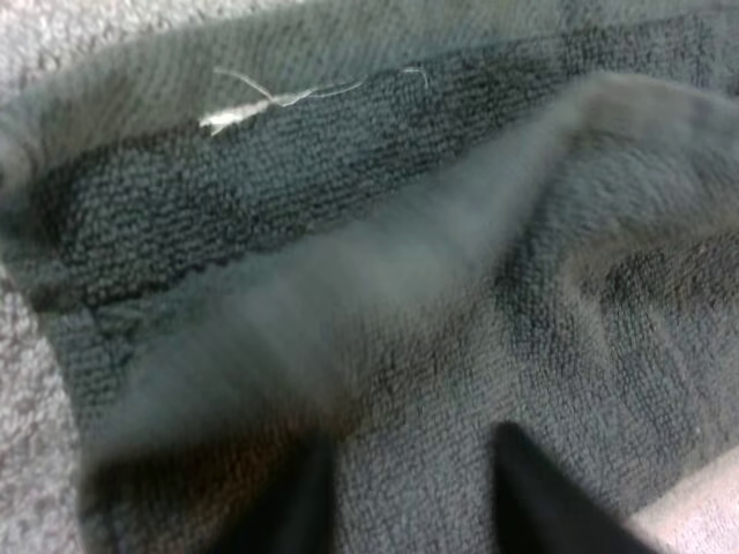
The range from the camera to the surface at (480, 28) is 155 millimetres.
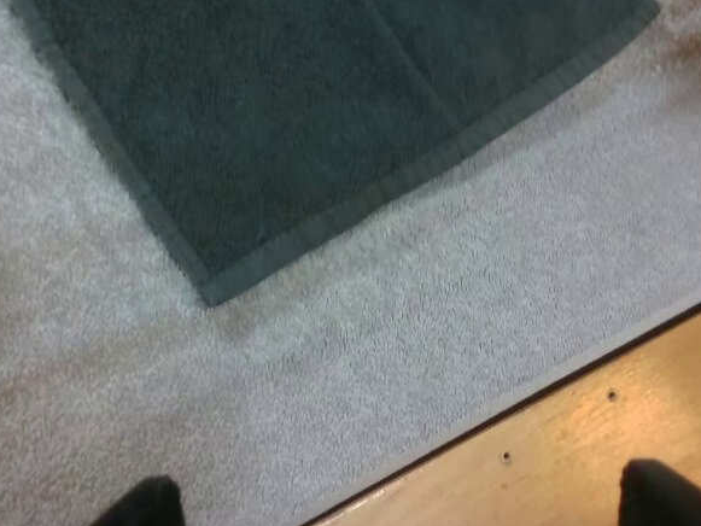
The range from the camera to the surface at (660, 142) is 396 millimetres.
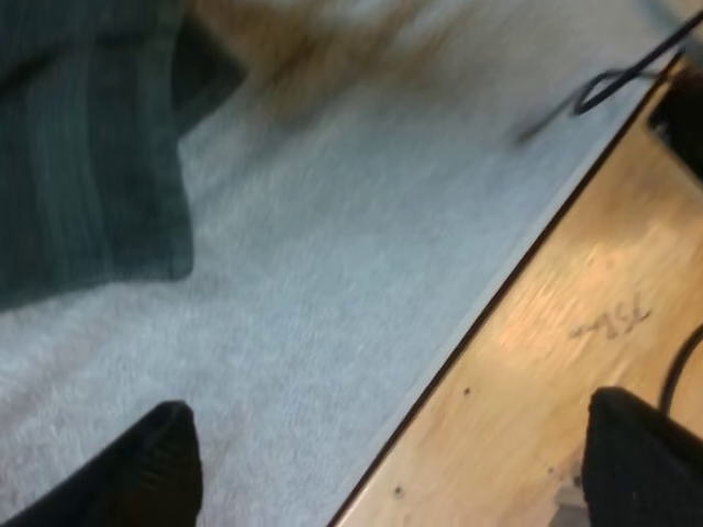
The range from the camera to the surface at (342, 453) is 331 millimetres.
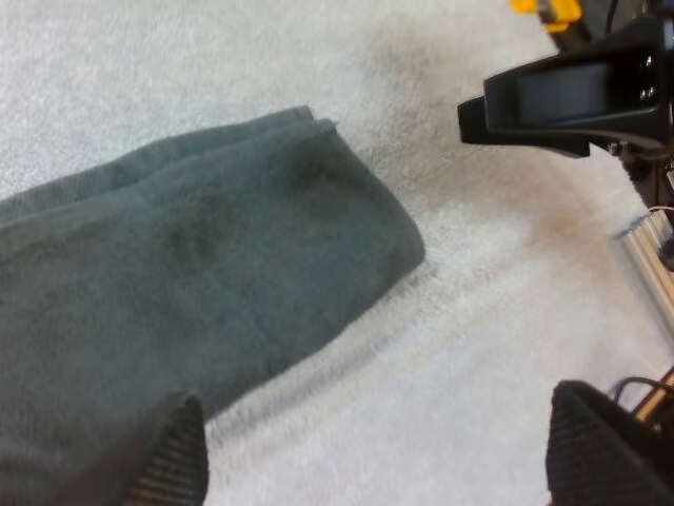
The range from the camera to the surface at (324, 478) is 347 millimetres.
